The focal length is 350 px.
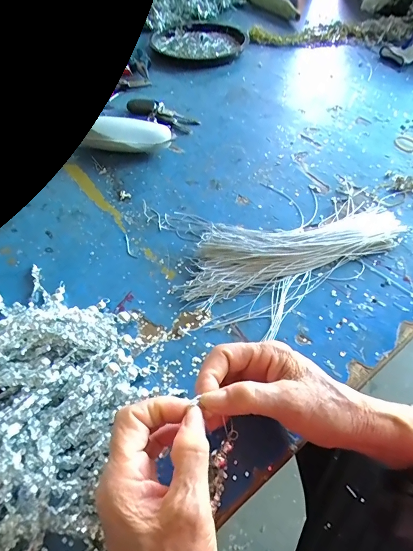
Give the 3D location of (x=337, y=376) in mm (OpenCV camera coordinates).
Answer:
(120, 93, 317)

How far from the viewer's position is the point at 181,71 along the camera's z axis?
716 mm

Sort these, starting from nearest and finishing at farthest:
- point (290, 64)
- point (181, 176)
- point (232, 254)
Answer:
1. point (232, 254)
2. point (181, 176)
3. point (290, 64)

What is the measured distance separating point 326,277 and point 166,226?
0.656 ft

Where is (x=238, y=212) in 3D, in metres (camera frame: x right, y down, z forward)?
(0.042, -0.083, 0.453)

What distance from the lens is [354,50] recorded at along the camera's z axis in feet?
2.657

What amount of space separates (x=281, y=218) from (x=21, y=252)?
0.317 metres

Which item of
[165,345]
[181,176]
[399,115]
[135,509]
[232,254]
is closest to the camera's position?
[135,509]

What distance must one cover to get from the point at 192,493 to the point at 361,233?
0.350 meters

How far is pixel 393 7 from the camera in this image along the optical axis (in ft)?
3.345

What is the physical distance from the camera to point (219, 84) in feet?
2.240

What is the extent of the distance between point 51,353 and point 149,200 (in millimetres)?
245

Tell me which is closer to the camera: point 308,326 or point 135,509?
point 135,509

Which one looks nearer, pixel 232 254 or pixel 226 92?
pixel 232 254

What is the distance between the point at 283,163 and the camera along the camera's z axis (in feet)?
1.717

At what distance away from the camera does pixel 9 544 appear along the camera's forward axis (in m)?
0.216

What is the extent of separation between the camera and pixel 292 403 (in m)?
0.220

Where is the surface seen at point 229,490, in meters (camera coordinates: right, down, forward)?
(0.017, 0.160, 0.258)

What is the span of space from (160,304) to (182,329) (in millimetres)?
38

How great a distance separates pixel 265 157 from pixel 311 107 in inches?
7.41

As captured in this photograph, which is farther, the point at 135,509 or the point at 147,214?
the point at 147,214

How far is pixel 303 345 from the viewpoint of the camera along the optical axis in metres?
0.336

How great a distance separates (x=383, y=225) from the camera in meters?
0.427
